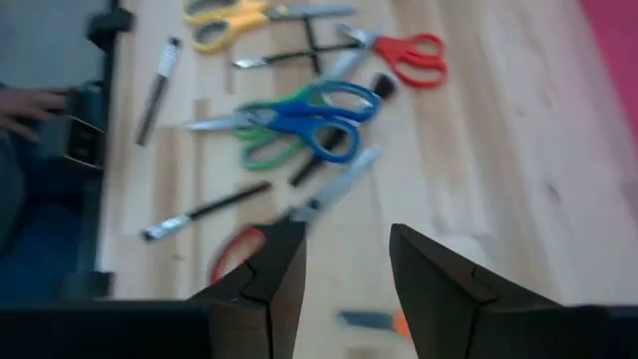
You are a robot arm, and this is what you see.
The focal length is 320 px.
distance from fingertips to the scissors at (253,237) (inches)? The fingertips are 7.9 inches from the scissors at (253,237).
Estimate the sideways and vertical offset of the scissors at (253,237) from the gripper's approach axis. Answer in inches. To line the gripper up with the scissors at (253,237) in its own frame, it should move 2.8 inches to the left and 3.8 inches down.
